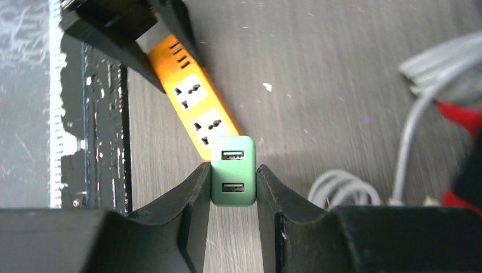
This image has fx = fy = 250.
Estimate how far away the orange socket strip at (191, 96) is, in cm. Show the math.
Real size: about 5.1 cm
Edge pixels: (174, 107), (212, 84)
Size in pixels = sqrt((212 - 174)^2 + (107 - 84)^2) = 44 px
Distance = focal length * real size / size in pixels = 250 * 5.1 / 44 = 29.0 cm
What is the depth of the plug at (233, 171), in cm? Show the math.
Real size: about 3.9 cm
Edge pixels: (233, 136), (233, 206)
Size in pixels = 206 - 136 = 70 px
Distance = focal length * real size / size in pixels = 250 * 3.9 / 70 = 13.9 cm
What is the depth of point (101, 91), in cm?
35.0
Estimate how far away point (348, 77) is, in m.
0.264
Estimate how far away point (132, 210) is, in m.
0.317
